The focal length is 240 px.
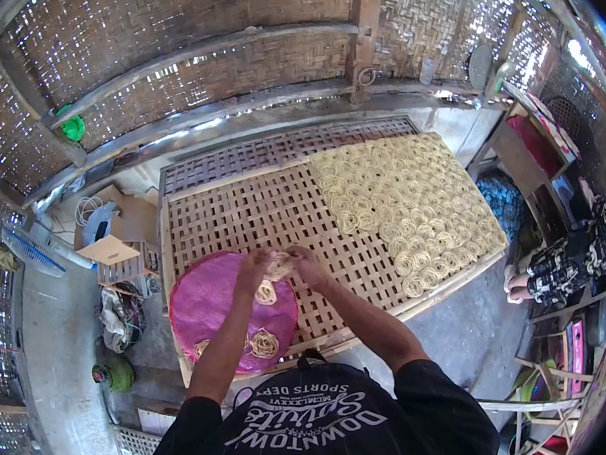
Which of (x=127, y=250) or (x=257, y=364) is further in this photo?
(x=127, y=250)

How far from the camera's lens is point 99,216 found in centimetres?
77.4

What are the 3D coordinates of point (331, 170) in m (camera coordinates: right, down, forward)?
(0.099, -0.195, 0.807)

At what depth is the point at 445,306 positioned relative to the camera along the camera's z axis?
1.233 meters

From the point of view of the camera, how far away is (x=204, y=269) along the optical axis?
639 mm

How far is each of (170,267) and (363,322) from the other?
0.573 meters

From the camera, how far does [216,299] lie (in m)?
0.604

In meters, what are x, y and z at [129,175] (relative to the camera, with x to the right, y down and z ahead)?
(-0.767, -0.232, 0.840)

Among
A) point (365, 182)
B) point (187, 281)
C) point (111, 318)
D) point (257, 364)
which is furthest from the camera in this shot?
point (111, 318)

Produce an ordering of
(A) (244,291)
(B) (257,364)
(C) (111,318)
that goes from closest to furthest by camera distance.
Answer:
1. (A) (244,291)
2. (B) (257,364)
3. (C) (111,318)

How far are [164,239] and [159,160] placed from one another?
42.6cm

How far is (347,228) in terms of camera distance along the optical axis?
2.360 feet

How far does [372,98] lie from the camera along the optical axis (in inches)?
39.06

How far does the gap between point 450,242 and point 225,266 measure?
0.715m

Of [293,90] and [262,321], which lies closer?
[262,321]

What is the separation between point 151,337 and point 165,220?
0.945 meters

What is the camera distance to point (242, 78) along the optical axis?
77.5 centimetres

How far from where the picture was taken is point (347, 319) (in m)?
0.457

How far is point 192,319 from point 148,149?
29.65 inches

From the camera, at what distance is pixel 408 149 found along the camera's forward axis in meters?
0.857

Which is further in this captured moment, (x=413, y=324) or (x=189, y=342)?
(x=413, y=324)

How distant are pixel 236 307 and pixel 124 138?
897mm

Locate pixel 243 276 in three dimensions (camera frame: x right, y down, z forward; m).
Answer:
(-0.125, 0.104, 0.489)
